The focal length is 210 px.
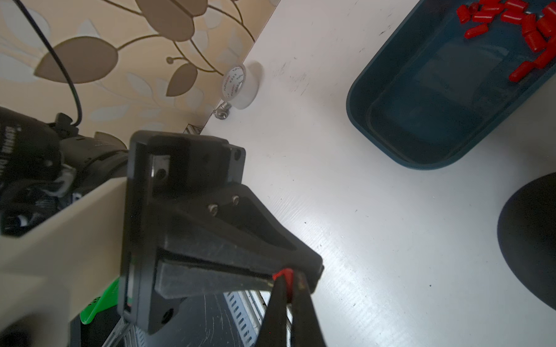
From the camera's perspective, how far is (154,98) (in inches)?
23.59

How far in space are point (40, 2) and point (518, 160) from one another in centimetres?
79.7

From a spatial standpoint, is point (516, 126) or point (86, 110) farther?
point (86, 110)

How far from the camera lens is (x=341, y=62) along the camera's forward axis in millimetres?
396

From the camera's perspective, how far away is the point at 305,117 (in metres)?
0.425

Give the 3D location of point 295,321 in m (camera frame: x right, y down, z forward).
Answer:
(0.006, 0.047, 0.071)

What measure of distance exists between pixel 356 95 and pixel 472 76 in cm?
15.1

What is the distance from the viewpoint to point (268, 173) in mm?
460

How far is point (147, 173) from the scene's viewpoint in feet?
0.388

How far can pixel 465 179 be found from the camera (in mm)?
258

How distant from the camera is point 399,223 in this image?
29.5 cm

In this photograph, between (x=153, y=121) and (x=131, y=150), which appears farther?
(x=153, y=121)

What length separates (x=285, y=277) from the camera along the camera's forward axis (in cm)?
9.4

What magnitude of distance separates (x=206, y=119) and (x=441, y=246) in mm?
698

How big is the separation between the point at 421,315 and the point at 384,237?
0.314 ft

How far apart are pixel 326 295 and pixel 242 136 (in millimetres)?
378

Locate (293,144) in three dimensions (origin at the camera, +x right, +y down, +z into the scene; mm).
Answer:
(34, -58, 431)

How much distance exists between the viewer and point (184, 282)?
11.7 cm

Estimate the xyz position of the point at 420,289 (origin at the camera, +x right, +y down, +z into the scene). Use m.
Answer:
(0.186, 0.141, 0.268)

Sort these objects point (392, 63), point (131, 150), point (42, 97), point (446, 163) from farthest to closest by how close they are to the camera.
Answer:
point (42, 97) → point (392, 63) → point (446, 163) → point (131, 150)

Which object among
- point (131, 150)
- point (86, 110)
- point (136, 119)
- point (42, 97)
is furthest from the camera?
point (136, 119)

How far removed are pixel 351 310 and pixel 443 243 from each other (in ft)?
0.520

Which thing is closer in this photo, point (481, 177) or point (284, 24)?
point (481, 177)
